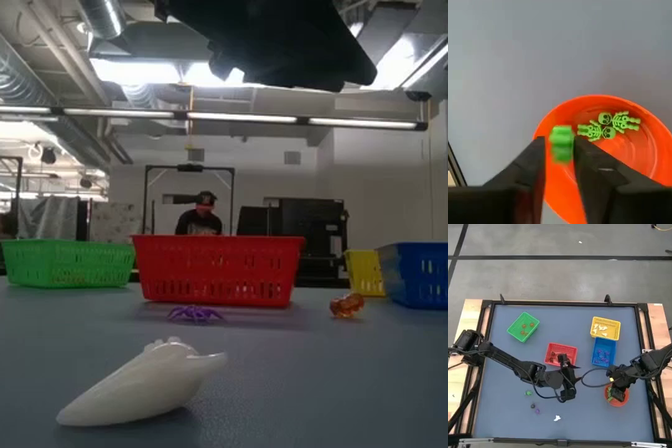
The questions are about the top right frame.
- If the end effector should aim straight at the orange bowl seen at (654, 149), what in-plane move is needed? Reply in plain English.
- You'd go 9.0 cm to the right and 3.8 cm down.
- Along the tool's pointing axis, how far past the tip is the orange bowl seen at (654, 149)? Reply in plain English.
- 5.9 cm or so.
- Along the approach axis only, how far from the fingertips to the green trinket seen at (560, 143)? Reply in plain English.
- That'd be 0.6 cm.
